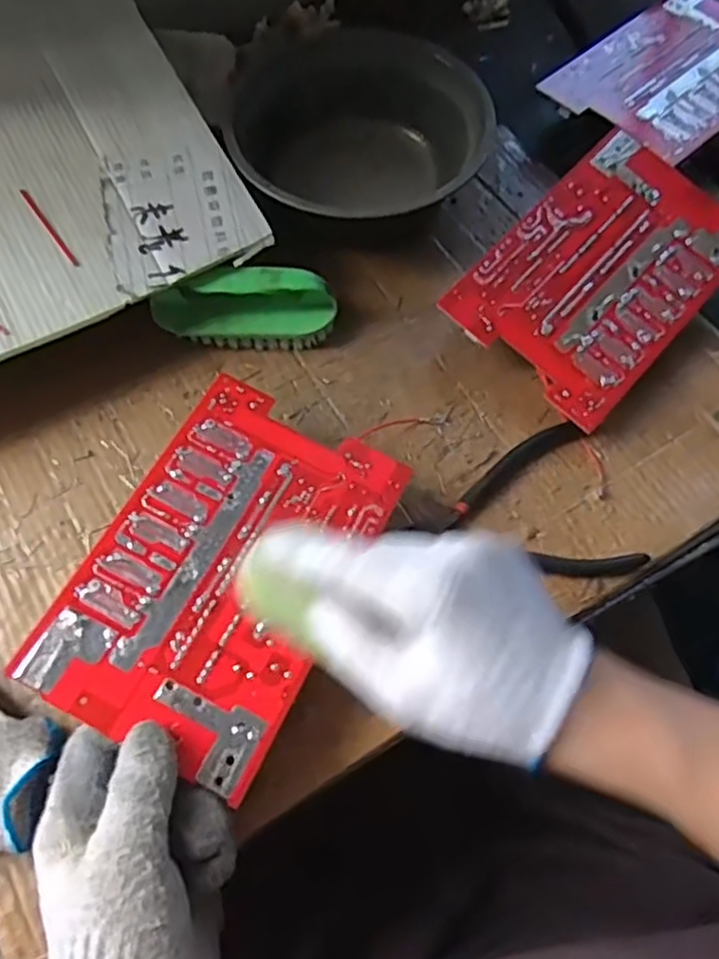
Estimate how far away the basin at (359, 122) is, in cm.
54.9
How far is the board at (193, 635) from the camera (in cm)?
36.7
